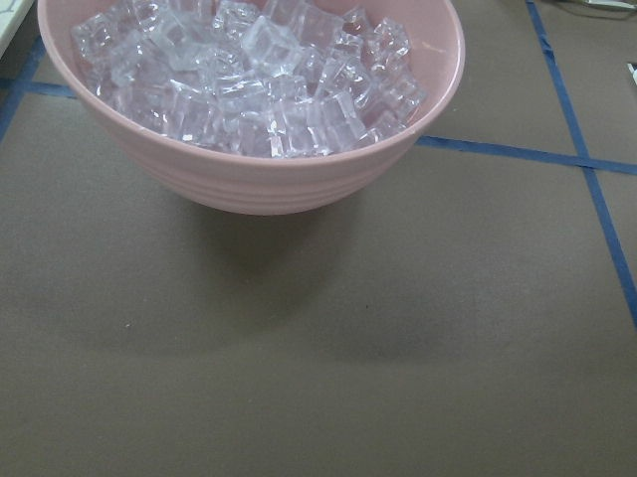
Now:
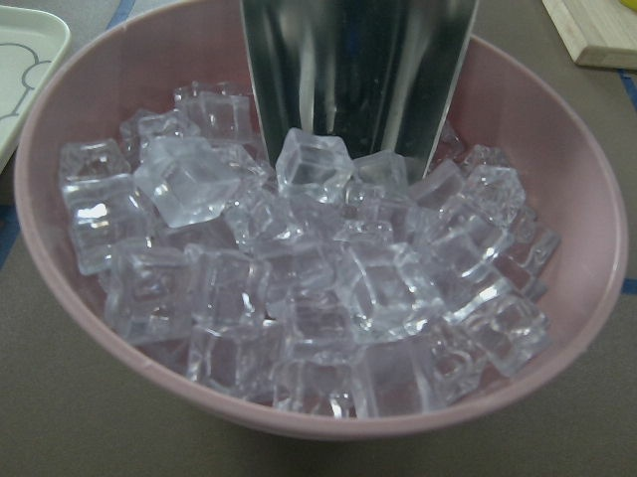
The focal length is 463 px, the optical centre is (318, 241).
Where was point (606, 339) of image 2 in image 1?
[483, 184]
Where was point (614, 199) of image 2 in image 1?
[459, 42]
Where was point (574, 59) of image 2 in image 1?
out of view
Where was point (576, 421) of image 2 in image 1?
[453, 234]
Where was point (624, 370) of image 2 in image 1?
[494, 204]
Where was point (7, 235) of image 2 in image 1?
[12, 98]
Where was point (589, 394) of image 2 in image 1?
[465, 217]
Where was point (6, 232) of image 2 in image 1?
[11, 96]
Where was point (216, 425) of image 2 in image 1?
[184, 226]
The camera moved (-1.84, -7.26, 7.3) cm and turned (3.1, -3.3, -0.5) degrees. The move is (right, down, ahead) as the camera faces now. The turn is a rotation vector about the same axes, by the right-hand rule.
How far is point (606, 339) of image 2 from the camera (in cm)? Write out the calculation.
Same point in image 1: (483, 184)
Lens distortion: small
Without the rotation = (483, 184) rotated by (-3.1, 3.3, 0.5) degrees = (513, 210)
Shift in y = 210 - 339 = -129 px
Pixels from centre = 210 - 241 = -31 px
Depth = (focal length · move down - pixels from centre · move ahead) / shift = (463 · (-7.26) - (-31) · 7.3) / (-129) = (-3361.38 - (-226.3)) / (-129) = -3135.08 / (-129) = 24.3 cm
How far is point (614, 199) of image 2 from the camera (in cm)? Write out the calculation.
Same point in image 1: (459, 42)
Lens distortion: small
Without the rotation = (459, 42) rotated by (-3.1, 3.3, 0.5) degrees = (487, 69)
Shift in y = 69 - 199 = -130 px
Pixels from centre = 69 - 241 = -172 px
Depth = (focal length · move down - pixels from centre · move ahead) / shift = (463 · (-7.26) - (-172) · 7.3) / (-130) = (-3361.38 - (-1255.6)) / (-130) = -2105.78 / (-130) = 16.2 cm
